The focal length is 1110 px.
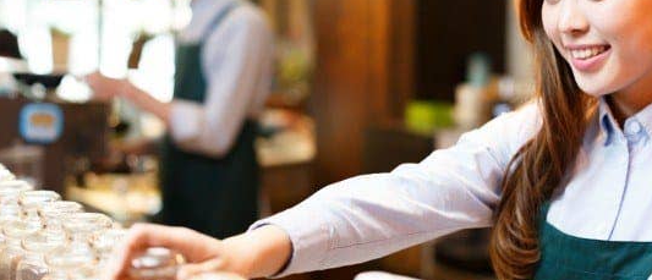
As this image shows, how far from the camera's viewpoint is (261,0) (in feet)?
29.2

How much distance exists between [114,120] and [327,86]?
120cm

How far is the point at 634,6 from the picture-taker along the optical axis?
1540mm

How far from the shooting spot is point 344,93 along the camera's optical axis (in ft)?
16.1

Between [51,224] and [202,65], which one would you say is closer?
[51,224]

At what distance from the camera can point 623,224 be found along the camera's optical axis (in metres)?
1.64

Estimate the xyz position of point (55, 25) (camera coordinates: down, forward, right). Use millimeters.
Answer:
(-963, 9347, -2263)

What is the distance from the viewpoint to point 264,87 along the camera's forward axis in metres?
3.82

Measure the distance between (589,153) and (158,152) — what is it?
2596mm

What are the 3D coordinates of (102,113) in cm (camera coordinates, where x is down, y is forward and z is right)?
(-8, 344, -69)

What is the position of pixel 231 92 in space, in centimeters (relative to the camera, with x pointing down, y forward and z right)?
(-16, 363, -31)

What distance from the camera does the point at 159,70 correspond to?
810 centimetres

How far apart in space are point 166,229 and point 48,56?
27.4 ft

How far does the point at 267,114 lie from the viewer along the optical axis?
6601 millimetres

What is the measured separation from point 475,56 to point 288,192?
1.19 metres

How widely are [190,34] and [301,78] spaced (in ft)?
13.5

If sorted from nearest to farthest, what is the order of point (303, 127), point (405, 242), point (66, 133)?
point (405, 242) < point (66, 133) < point (303, 127)

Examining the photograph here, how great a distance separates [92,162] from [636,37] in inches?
107

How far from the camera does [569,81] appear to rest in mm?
1777

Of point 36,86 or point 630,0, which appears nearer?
point 630,0

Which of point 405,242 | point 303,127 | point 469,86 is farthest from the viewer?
point 303,127

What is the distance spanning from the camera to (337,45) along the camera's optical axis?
490 centimetres

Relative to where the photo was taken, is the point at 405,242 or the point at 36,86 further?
the point at 36,86
